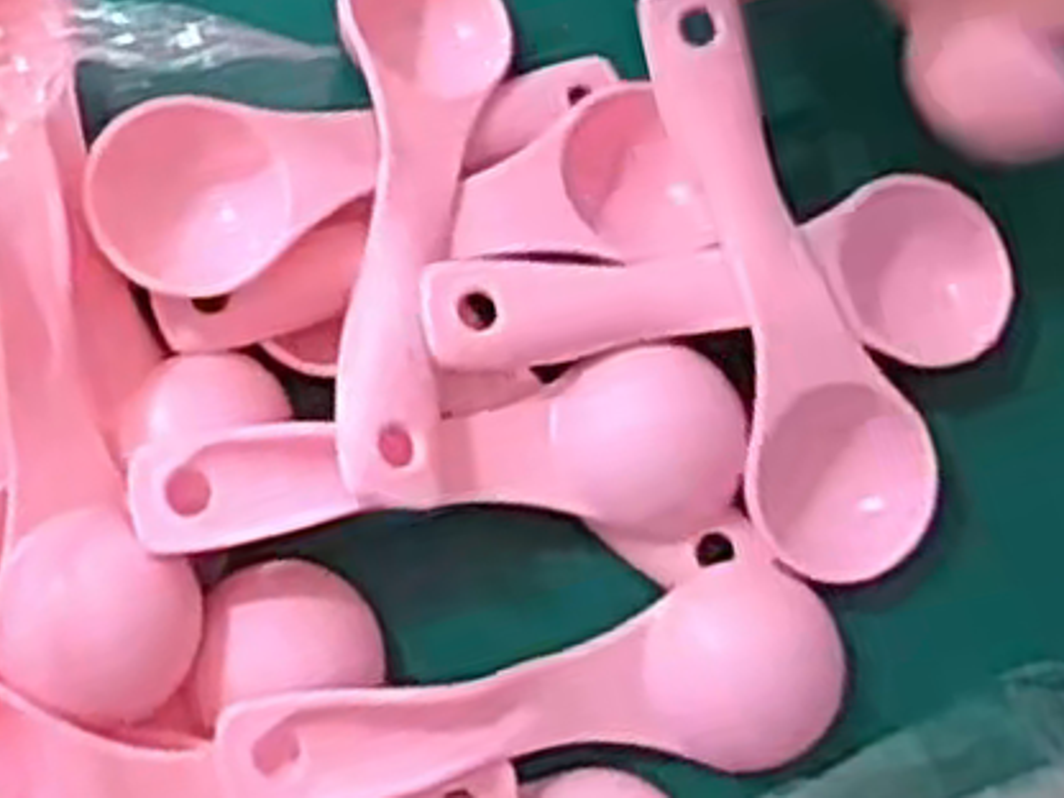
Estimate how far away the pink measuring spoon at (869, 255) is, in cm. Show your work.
Opposite edges: (430, 269), (1013, 269)
Actual span across the view ≈ 10.8 cm
Apparent span = 1013 - 430 = 583 px
Focal length ≈ 1730 px
Depth = focal length * actual span / apparent span = 1730 * 10.8 / 583 = 32.0 cm
